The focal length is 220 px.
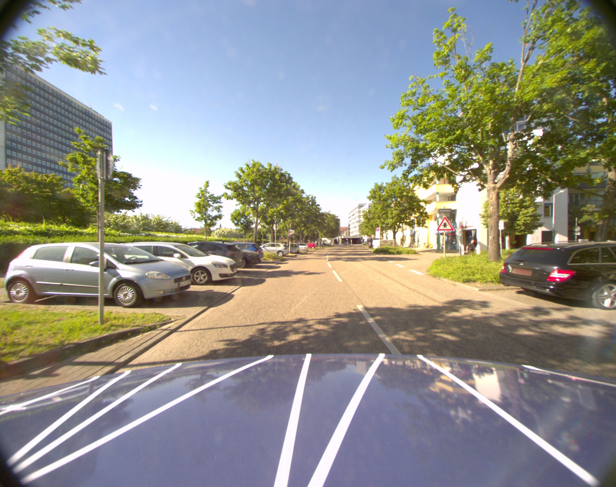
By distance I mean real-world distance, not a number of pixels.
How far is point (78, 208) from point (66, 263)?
31.1 meters

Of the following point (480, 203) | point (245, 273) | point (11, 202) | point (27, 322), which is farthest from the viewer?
point (480, 203)

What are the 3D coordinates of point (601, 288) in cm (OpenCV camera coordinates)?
(622, 91, 460)

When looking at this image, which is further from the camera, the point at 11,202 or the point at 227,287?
the point at 11,202

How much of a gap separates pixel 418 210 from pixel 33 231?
3512cm

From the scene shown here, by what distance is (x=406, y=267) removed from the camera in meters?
13.0

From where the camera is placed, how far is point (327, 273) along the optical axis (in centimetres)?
1058

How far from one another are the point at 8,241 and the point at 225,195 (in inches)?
413

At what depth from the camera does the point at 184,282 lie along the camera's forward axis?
5.94m

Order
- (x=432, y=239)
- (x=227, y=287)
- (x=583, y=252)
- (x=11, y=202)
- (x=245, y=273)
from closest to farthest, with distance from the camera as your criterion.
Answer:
1. (x=583, y=252)
2. (x=227, y=287)
3. (x=245, y=273)
4. (x=11, y=202)
5. (x=432, y=239)

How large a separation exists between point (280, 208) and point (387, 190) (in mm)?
14231

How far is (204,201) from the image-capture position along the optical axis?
62.6ft

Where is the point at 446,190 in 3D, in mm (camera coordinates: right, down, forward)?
(21110, -8467, 33357)

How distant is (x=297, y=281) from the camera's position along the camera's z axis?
29.7 feet

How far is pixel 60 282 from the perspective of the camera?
4.95 metres

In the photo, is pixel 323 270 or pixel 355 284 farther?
pixel 323 270

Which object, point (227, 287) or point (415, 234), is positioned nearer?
point (227, 287)

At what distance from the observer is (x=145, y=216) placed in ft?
125

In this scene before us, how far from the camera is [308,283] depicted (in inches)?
327

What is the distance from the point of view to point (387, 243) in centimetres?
3235

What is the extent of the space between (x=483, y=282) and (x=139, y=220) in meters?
47.5

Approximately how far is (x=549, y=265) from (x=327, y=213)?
52.5 m

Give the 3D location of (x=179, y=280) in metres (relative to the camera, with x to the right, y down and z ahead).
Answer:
(-3.41, 0.89, 5.69)
